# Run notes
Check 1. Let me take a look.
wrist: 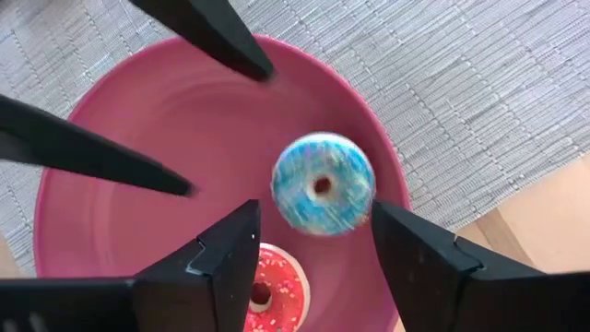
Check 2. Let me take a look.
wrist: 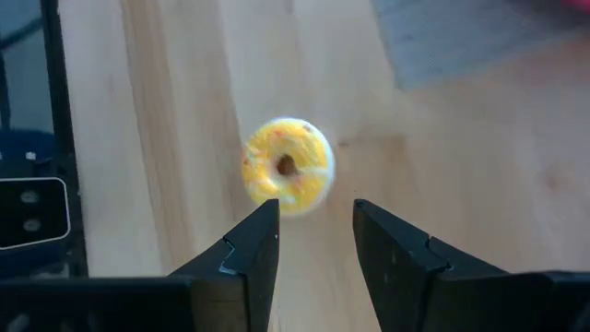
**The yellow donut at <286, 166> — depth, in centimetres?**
Around 15.0 cm

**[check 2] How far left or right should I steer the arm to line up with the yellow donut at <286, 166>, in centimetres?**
Left 1.4 cm

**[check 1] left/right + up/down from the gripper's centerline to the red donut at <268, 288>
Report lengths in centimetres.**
Left 2.3 cm, then down 4.5 cm

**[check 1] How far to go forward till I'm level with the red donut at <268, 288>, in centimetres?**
Around 1.3 cm

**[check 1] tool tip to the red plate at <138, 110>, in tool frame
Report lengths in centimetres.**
Left 10.0 cm, then up 2.6 cm, then forward 7.6 cm

